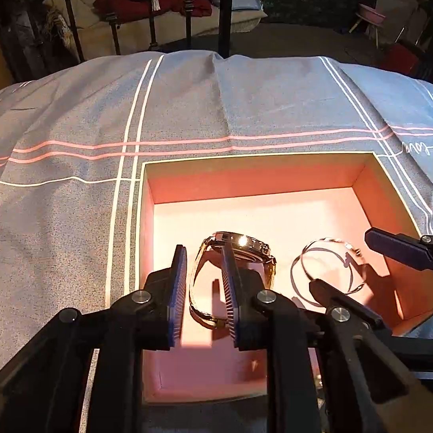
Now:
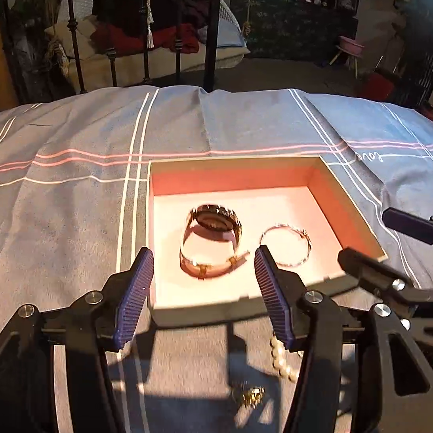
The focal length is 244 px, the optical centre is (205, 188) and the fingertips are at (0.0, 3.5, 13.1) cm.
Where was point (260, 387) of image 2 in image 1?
out of view
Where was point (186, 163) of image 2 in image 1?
[200, 161]
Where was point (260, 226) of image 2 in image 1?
[296, 243]
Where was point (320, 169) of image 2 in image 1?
[374, 170]
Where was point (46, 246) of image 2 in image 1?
[23, 274]
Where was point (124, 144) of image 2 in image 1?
[118, 128]
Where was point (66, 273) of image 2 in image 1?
[44, 312]
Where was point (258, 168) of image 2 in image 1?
[293, 166]
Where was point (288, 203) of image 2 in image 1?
[329, 210]
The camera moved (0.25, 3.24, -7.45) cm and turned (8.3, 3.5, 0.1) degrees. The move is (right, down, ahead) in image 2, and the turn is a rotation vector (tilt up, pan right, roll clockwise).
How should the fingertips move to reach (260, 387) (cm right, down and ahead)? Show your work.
Match in image 1: out of view, so can't triangulate
Depth by eye ≈ 13.2 cm
Right of the camera ≈ 4.1 cm
Down from the camera ≈ 14.8 cm
Offset = (right, down, depth) - fingertips = (4.1, 14.8, 13.2) - (0.0, 3.5, 13.1) = (4.1, 11.3, 0.1) cm
Is that point where the fingertips would close? no
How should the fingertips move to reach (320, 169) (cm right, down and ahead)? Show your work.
Match in image 1: (374, 170)
Lens distortion: large, but it has little effect on this depth
With the camera's turn undone = (374, 170) rotated by (-8.3, -3.5, -0.1) degrees = (353, 205)
Parallax in y = 205 - 169 = 36 px
Pixels from centre = 205 - 188 = 17 px
Depth = (focal length × move down - pixels from centre × move ahead) / parallax = (244 × 3.24 - 17 × (-7.45)) / 36 = (790.56 - (-126.65)) / 36 = 917.21 / 36 = 25.5 cm
Right of the camera ≈ 13.2 cm
Down from the camera ≈ -2.1 cm
Offset = (right, down, depth) - fingertips = (13.2, -2.1, 25.5) - (0.0, 3.5, 13.1) = (13.2, -5.6, 12.4) cm
Is that point where the fingertips would close? no
